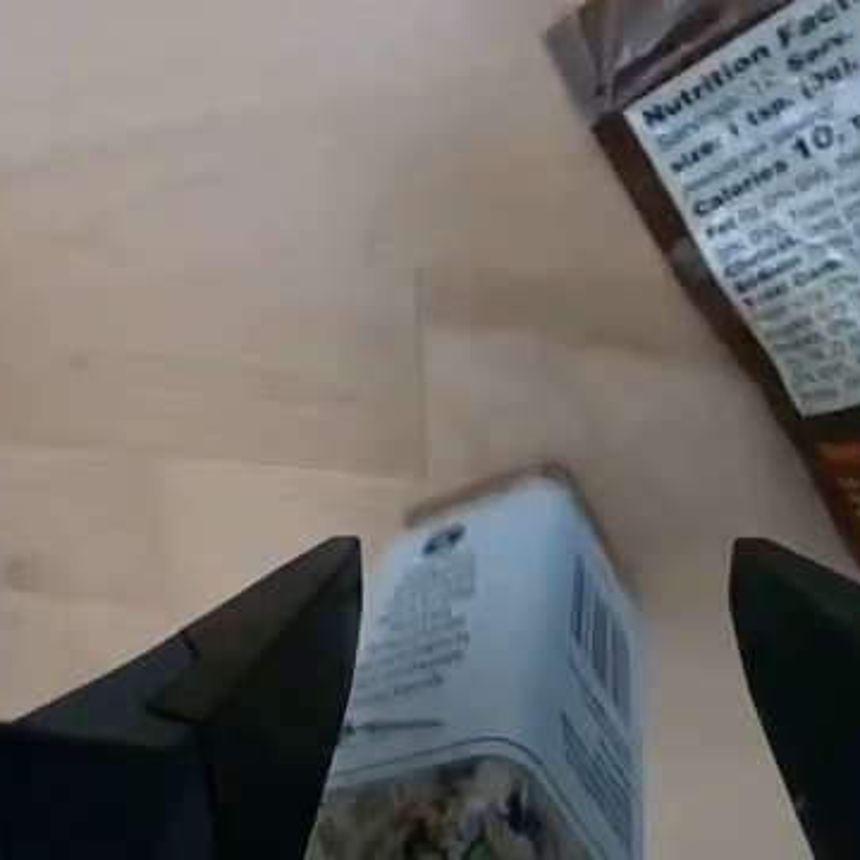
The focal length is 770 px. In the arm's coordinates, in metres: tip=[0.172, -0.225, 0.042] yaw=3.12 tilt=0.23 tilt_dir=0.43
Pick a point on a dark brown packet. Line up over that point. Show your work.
Dark brown packet: pixel (627, 44)
Going straight down, the gripper lands at: (578, 421)
Error right in the picture ≈ 0.005 m
Error up in the picture ≈ 0.067 m
Picture right, in the arm's axes = (cos(yaw), sin(yaw)) = (cos(3.12), sin(3.12)) = (-1.000, 0.022)
Picture up, in the arm's axes = (-sin(yaw), cos(yaw)) = (-0.022, -1.000)
Move = error right × picture right + error up × picture up = 0.005 × (-1.000, 0.022) + 0.067 × (-0.022, -1.000) = (-0.006, -0.067) m
New position = tip + move = (0.172, -0.225) + (-0.006, -0.067) = (0.166, -0.292) m
Length of the move = √((-0.006)² + (-0.067)²) = 0.067 m
Already lined up (within 0.02 m)? 0.067 ≥ 0.02, so no
